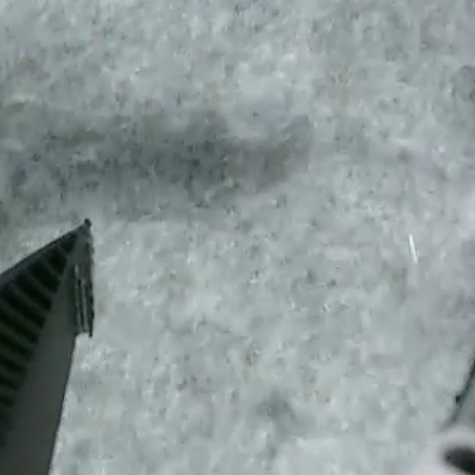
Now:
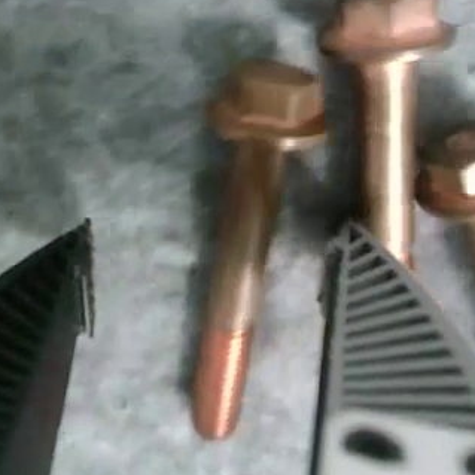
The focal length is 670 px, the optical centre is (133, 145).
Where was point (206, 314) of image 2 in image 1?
out of view
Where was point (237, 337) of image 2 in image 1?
out of view
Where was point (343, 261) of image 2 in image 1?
on the gripper
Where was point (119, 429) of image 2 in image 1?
out of view
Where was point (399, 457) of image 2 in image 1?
on the gripper
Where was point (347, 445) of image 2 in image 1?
on the gripper
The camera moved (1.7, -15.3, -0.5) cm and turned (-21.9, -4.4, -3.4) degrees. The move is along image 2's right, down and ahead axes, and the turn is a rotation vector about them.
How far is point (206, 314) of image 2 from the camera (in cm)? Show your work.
In image 1: out of view, so can't triangulate
Depth ≈ 12.1 cm
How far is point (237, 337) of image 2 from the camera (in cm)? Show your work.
In image 1: out of view, so can't triangulate
Depth ≈ 12.0 cm
